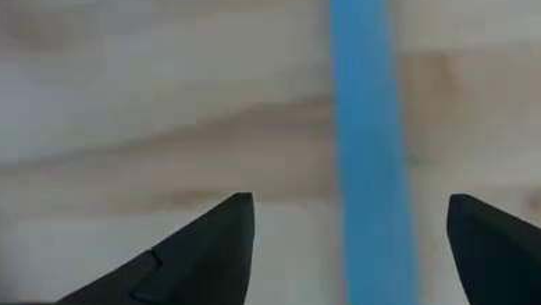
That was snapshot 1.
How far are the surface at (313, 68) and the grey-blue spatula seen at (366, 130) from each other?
0.023 meters
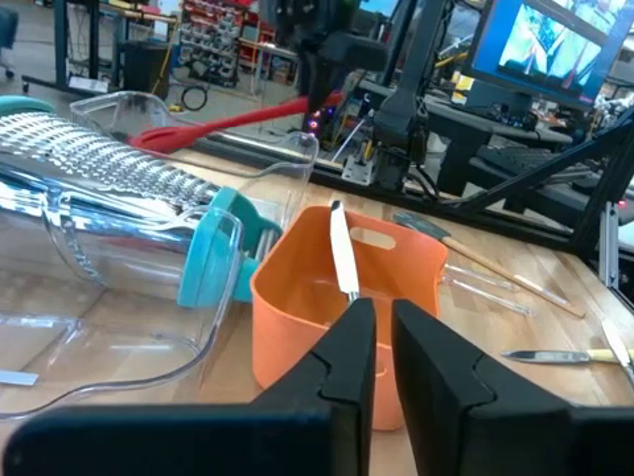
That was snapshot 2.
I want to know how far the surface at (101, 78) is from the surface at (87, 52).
0.406 meters
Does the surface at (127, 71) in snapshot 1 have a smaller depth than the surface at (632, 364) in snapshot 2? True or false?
true
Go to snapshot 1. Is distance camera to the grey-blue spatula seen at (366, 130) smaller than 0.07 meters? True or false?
false
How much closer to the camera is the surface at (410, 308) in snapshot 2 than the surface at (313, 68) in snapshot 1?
0.023 meters
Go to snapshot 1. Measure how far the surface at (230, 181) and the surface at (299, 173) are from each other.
0.023 meters
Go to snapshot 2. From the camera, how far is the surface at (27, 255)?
0.328 meters
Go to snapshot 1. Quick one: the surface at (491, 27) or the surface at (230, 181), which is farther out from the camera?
the surface at (230, 181)
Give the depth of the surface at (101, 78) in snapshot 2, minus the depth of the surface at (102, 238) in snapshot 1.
3.038 meters
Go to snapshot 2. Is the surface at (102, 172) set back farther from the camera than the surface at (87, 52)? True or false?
false
